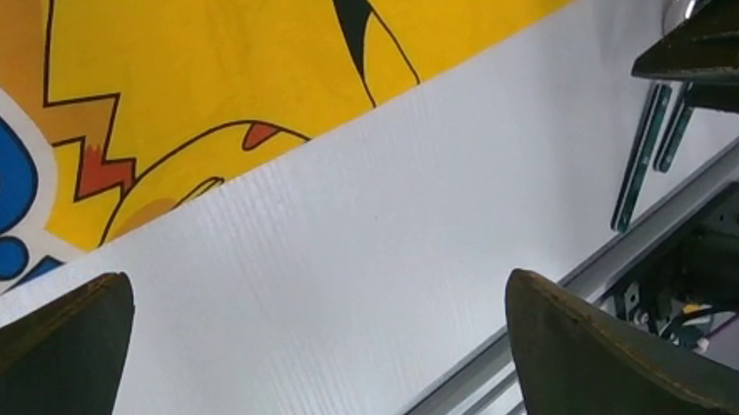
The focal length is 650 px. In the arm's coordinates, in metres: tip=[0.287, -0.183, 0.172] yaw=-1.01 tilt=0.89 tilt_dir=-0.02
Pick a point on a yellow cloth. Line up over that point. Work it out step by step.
Yellow cloth: pixel (164, 57)
Going straight down, the gripper lands at: (117, 201)
Gap right in the picture ≈ 0.022 m
Gap up in the picture ≈ 0.059 m
Picture right, in the arm's axes = (cos(yaw), sin(yaw)) = (cos(-1.01), sin(-1.01)) = (0.532, -0.847)
Picture up, in the arm's axes = (-sin(yaw), cos(yaw)) = (0.847, 0.532)
Move = gap right * picture right + gap up * picture up = 0.022 * (0.532, -0.847) + 0.059 * (0.847, 0.532) = (0.062, 0.013) m
Goal = tip + move = (0.287, -0.183) + (0.062, 0.013) = (0.349, -0.170) m
Distance to move = sqrt(0.062^2 + 0.013^2) = 0.063 m
Lined up already (within 0.02 m)? 0.063 >= 0.02, so no
